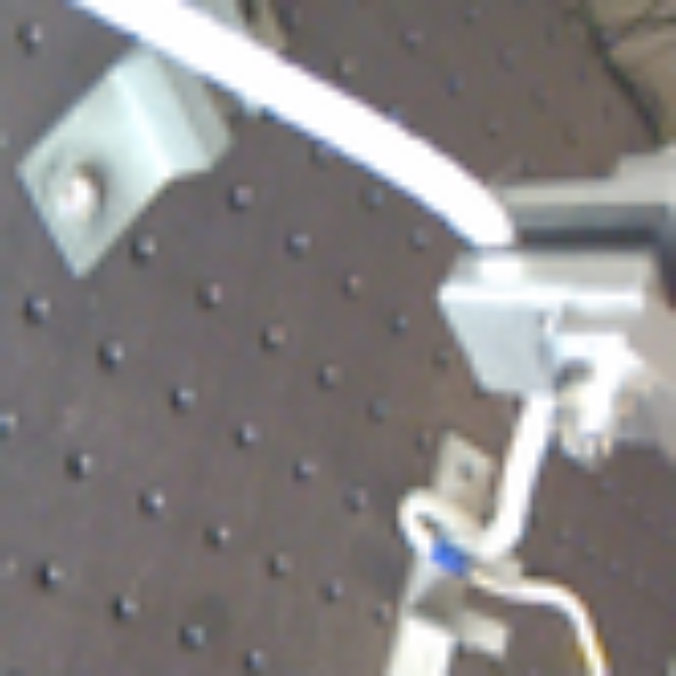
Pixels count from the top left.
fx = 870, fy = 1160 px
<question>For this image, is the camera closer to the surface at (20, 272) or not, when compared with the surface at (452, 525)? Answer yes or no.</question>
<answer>yes</answer>
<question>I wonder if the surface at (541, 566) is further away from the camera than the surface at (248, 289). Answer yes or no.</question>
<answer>yes</answer>
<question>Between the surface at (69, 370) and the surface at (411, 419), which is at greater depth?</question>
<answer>surface at (411, 419)</answer>
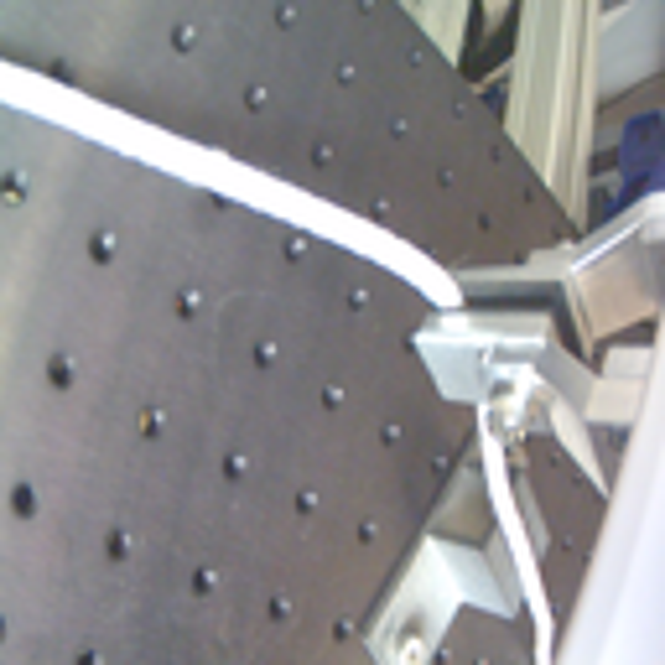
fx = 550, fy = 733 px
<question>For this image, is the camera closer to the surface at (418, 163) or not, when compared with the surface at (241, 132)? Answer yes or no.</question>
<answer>no</answer>
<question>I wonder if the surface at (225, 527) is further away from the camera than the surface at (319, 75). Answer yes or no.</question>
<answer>no</answer>
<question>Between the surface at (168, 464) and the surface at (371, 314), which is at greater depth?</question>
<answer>surface at (371, 314)</answer>
